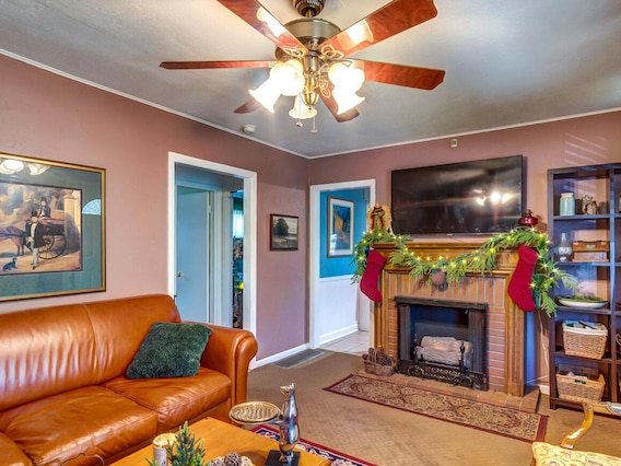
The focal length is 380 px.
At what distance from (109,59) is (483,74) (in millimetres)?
2366

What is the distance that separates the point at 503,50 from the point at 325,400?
2826 mm

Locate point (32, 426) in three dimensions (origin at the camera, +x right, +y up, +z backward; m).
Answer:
(-1.29, -0.89, -1.74)

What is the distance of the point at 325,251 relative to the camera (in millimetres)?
5229

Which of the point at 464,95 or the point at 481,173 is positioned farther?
the point at 481,173

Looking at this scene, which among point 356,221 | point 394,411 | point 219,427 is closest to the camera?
point 219,427

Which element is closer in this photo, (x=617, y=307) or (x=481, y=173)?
(x=617, y=307)

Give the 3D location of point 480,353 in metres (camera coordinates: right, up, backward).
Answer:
(1.53, -1.08, -3.44)

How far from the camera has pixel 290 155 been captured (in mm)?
4572

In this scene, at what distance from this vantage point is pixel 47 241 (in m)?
2.43

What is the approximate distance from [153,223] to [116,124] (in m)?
0.79

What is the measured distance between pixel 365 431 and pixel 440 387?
107 cm

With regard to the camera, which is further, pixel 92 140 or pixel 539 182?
pixel 539 182

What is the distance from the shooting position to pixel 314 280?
4.78 meters

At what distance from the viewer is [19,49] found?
2205 millimetres

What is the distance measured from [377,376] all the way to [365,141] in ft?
7.98

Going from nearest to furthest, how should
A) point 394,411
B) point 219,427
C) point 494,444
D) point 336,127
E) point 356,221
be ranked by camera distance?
point 219,427
point 494,444
point 394,411
point 336,127
point 356,221

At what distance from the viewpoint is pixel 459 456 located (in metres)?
2.36

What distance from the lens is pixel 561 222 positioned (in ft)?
11.0

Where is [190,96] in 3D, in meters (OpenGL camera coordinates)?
(-0.91, 1.03, -2.88)

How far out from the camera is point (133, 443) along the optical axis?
1905 millimetres

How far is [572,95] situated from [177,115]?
3.12 meters

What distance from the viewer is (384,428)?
2725 mm
